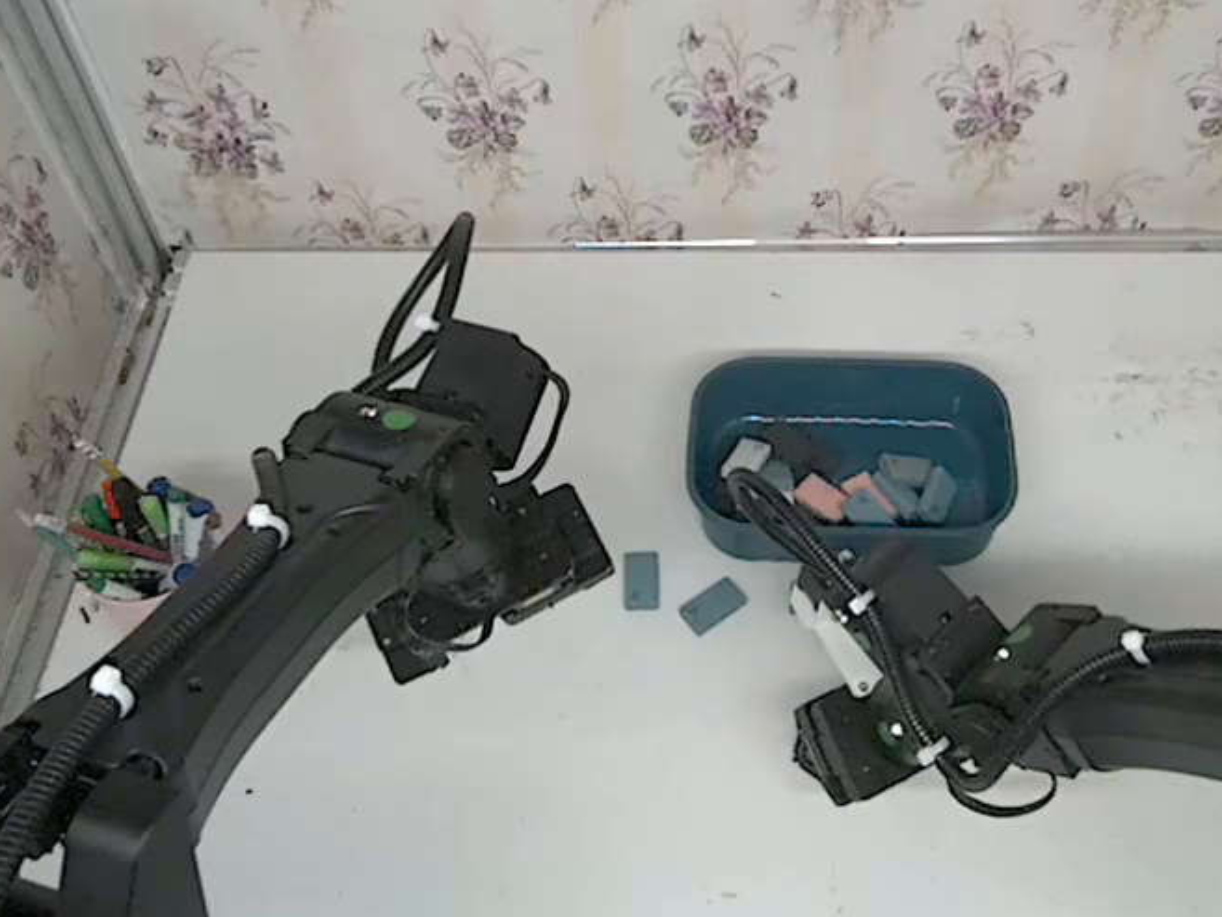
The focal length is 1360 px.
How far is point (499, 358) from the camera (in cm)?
69.6
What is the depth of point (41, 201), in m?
1.097
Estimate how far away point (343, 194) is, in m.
1.203
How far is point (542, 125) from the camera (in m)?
1.158
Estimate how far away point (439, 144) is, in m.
1.174
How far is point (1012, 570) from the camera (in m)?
1.015
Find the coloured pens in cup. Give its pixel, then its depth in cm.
(118, 529), 89.8 cm
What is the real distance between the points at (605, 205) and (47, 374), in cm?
47.9
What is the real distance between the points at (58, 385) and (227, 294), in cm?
15.6
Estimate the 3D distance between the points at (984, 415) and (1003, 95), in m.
0.298
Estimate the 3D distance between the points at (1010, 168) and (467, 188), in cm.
48.4
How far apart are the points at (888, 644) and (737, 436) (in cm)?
36.5
